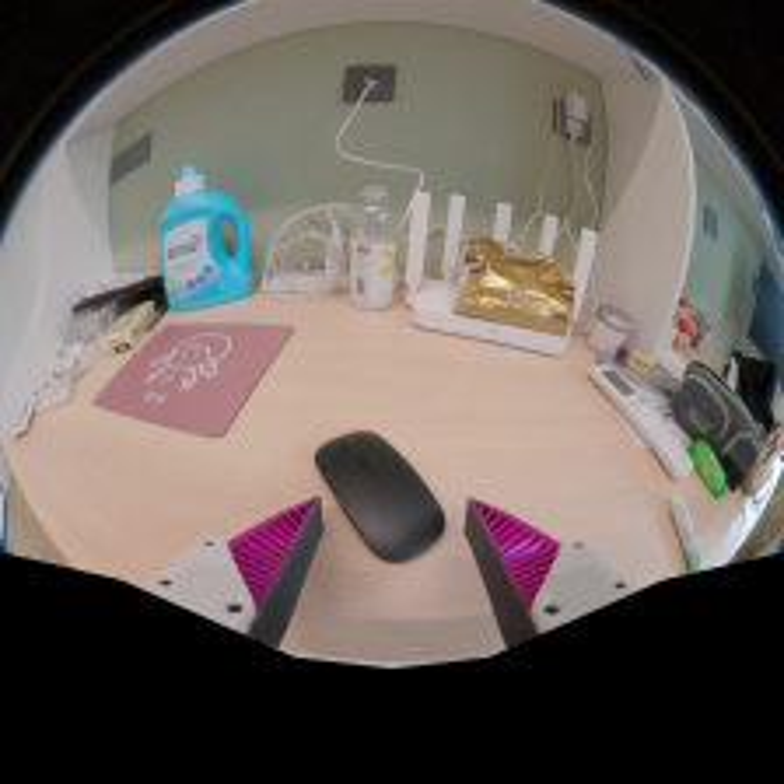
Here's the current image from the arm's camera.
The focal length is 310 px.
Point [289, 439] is 0.000 m above the table.
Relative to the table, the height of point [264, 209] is 0.151 m.
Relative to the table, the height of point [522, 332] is 0.029 m.
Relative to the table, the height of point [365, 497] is 0.023 m.
